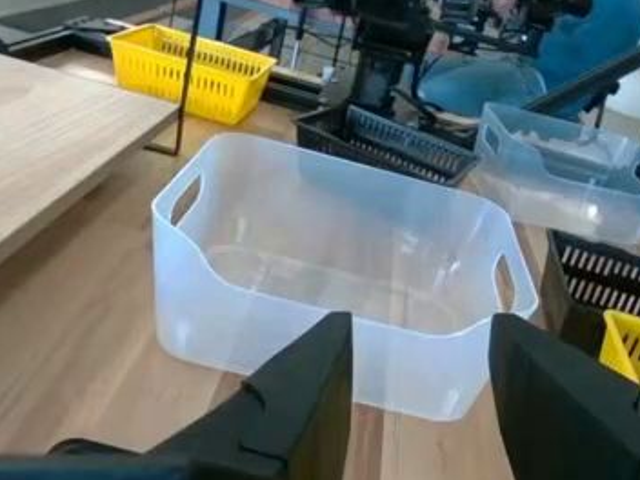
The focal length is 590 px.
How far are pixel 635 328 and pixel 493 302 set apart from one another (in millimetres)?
86

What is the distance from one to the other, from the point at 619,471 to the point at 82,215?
0.411 meters

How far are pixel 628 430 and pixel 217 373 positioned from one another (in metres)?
0.272

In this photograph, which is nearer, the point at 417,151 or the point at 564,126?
the point at 417,151

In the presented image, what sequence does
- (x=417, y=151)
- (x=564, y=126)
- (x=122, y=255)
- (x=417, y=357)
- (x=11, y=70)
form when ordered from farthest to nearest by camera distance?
(x=564, y=126) → (x=417, y=151) → (x=11, y=70) → (x=122, y=255) → (x=417, y=357)

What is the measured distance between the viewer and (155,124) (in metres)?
0.481

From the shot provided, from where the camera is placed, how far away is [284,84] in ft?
2.535

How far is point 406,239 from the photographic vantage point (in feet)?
1.399

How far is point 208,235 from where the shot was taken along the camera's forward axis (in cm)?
40.8

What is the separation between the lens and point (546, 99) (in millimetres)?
705

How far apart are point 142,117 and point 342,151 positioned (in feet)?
0.589

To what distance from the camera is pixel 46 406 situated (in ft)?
0.912

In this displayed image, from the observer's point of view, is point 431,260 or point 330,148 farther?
point 330,148

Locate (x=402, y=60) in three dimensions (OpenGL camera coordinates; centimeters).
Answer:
(9.9, 21.1, -68.6)

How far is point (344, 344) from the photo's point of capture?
0.090 meters

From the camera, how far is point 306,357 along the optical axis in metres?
0.084

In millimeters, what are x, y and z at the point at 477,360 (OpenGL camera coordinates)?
(80, -61, -291)

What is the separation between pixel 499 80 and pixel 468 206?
39.1cm

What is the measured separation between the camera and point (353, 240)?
1.427 ft

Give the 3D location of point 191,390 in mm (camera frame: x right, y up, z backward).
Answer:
(-63, -75, -302)

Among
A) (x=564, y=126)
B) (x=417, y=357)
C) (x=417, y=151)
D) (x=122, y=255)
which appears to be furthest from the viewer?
(x=564, y=126)

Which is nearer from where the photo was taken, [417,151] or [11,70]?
[11,70]

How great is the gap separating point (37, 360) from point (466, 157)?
1.402ft
